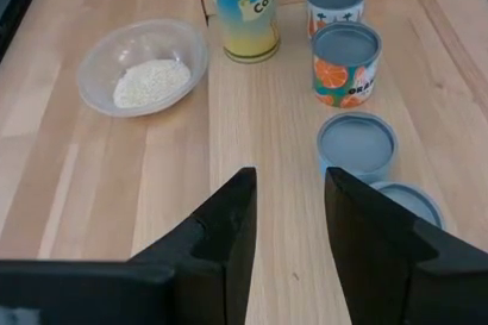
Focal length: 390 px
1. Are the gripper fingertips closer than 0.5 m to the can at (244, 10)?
yep
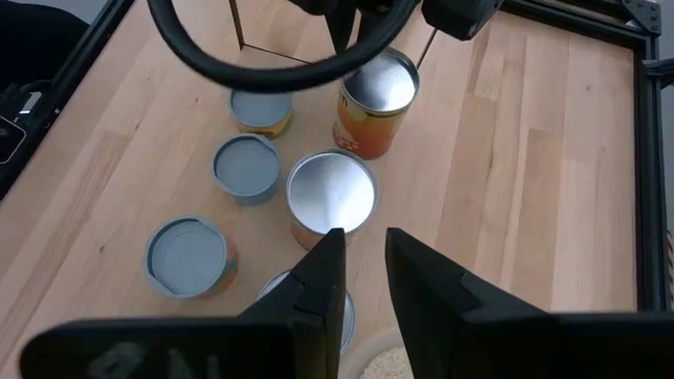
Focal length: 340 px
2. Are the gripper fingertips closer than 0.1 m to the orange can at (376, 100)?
nope
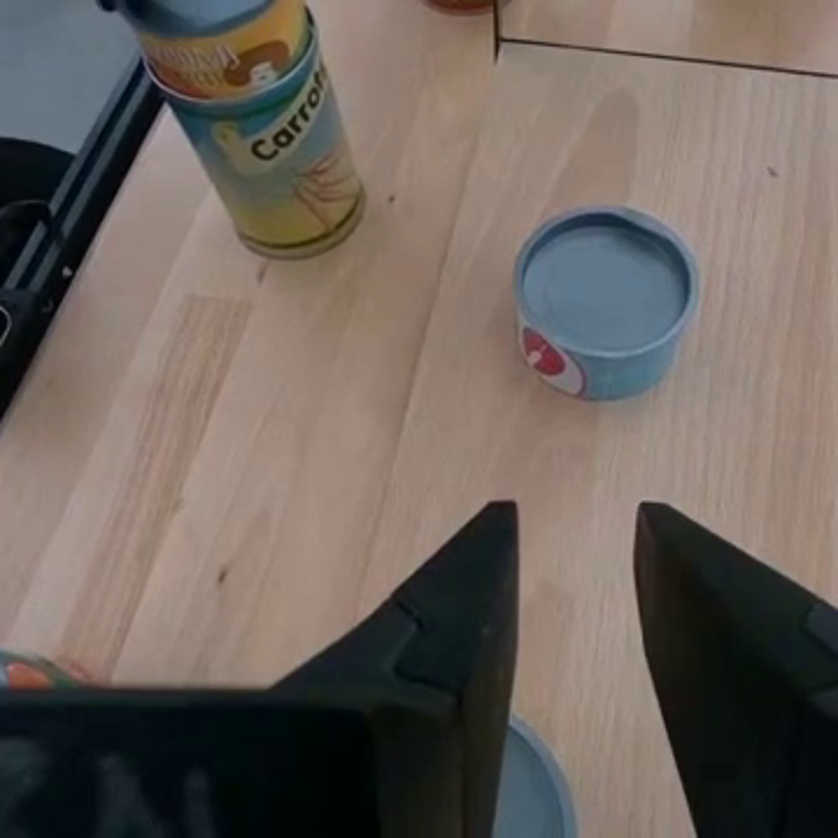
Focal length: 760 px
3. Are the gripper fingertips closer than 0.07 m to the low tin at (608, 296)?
nope
